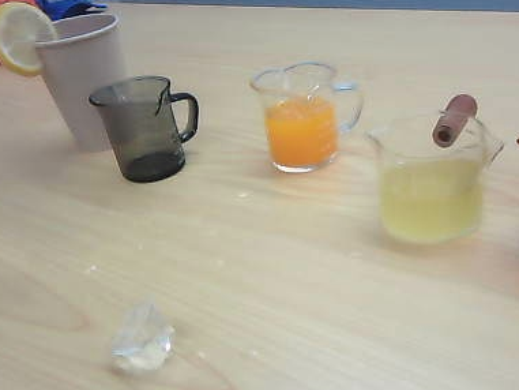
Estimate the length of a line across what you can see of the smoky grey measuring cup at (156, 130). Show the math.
True span: about 8.0 cm
Endpoints: (132, 78), (176, 173)
Apparent span = sqrt((176 - 132)^2 + (173 - 78)^2) = 105 px
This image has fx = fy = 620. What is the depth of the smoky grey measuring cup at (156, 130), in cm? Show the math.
Depth = focal length * true span / apparent span = 620 * 8.0 / 105 = 47.2 cm
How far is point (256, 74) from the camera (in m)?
0.62
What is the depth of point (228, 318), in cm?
32.3
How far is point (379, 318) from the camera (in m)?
0.31
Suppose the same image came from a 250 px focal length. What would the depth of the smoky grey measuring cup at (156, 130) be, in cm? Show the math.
Depth = focal length * true span / apparent span = 250 * 8.0 / 105 = 19.0 cm
